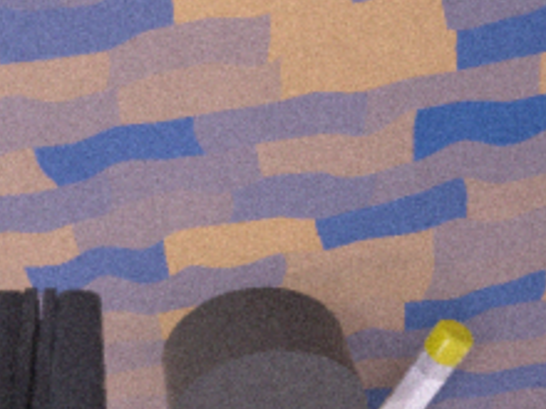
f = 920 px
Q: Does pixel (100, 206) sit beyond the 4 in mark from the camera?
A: Yes
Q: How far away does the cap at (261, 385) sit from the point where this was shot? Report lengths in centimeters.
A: 24
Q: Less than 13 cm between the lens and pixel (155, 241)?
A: No
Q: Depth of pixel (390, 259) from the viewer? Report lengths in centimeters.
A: 25
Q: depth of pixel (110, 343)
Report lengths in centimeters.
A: 25
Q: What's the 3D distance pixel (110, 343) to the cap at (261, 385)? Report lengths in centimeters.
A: 5
